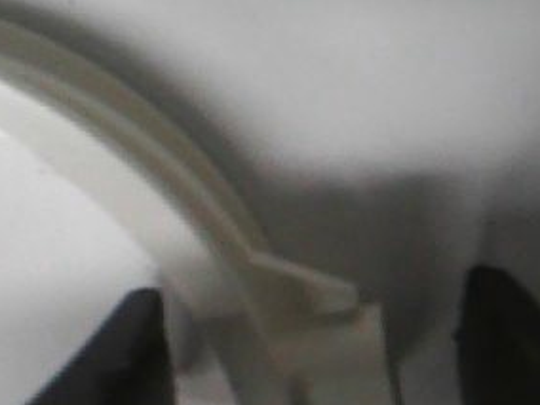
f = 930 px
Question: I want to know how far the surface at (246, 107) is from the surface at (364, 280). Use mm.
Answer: Roughly 29 millimeters.

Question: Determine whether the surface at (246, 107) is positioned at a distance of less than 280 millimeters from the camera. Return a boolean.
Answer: True

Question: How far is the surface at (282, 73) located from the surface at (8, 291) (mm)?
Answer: Roughly 49 millimeters.

